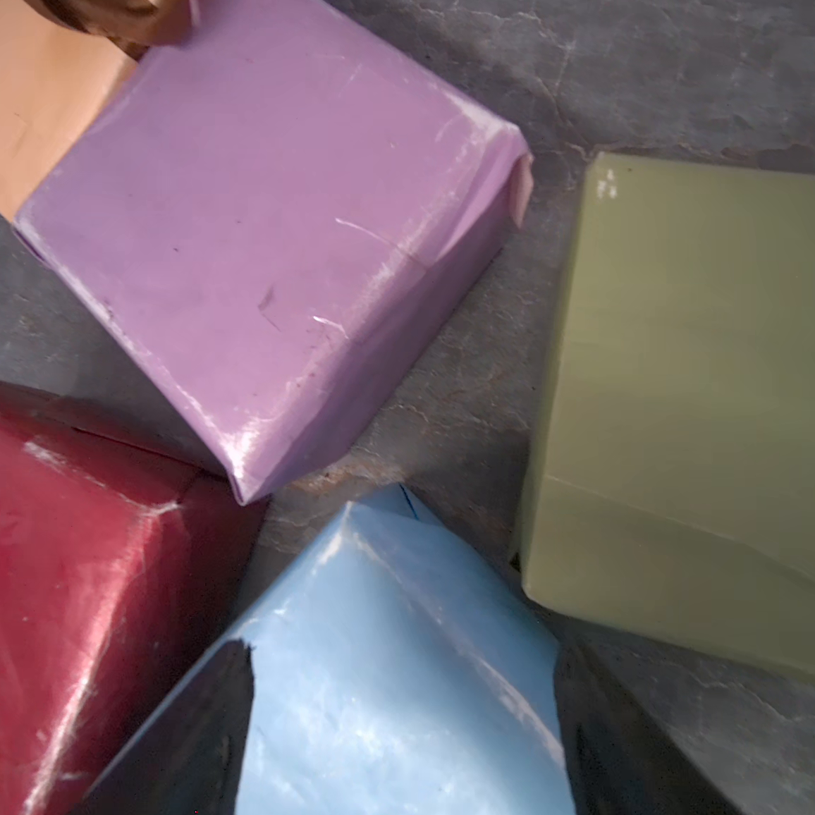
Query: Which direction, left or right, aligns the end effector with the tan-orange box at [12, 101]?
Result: Left.
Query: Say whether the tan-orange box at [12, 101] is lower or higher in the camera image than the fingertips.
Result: Higher.
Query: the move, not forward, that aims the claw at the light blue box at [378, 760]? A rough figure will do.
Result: Left by 0.01 m, down by 0.05 m.
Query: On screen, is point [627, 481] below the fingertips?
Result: No.
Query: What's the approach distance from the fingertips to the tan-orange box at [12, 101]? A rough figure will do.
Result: Approximately 0.17 m.
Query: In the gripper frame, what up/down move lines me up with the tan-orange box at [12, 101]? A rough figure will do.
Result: Up by 0.10 m.
